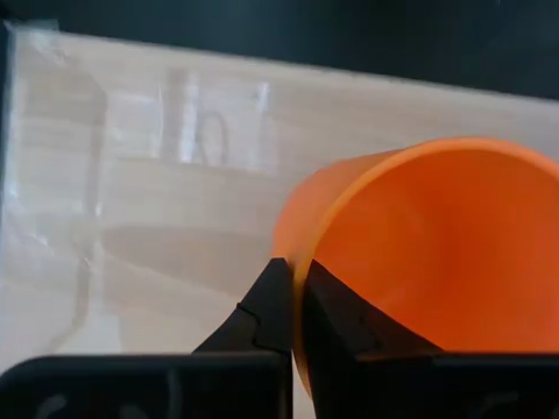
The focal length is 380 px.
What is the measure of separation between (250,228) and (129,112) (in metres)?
0.09

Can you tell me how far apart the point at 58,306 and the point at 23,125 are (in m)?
0.10

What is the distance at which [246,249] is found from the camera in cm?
21.7

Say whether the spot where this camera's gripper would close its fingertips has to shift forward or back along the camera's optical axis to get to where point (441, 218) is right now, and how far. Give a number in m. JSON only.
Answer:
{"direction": "forward", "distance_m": 0.031}

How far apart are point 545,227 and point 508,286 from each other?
0.02 meters

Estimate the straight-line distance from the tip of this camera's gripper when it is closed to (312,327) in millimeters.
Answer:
29

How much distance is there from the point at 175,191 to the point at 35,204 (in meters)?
0.08

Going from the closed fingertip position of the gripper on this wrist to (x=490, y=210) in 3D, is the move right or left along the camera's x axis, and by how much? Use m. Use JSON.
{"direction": "right", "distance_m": 0.063}

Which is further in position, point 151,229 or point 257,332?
point 151,229

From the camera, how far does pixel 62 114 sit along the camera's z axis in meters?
0.20

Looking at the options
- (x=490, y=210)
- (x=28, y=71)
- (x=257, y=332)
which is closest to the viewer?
(x=257, y=332)

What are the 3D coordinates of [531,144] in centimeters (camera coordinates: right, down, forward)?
(15.2, -3.9, 23.4)

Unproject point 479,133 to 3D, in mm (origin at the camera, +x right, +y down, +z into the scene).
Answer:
(119, -46, 231)

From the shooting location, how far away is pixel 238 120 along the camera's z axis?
0.21 metres

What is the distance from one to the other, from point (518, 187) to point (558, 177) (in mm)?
11

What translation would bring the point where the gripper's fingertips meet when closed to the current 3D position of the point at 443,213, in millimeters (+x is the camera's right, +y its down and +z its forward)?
(55, -19, 29)

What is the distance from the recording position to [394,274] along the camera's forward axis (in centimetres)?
15.3

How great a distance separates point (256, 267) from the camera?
218 mm

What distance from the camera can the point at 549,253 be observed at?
0.378ft

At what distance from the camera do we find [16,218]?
200 millimetres

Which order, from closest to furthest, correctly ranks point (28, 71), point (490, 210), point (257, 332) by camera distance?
point (257, 332)
point (490, 210)
point (28, 71)

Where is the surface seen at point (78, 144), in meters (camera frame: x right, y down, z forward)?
(-0.111, -0.036, 0.202)

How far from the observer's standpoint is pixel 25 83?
0.20 meters

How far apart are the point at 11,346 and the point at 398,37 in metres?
0.31

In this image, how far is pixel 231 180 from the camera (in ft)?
0.70

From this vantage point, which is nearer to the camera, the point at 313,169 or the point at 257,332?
the point at 257,332
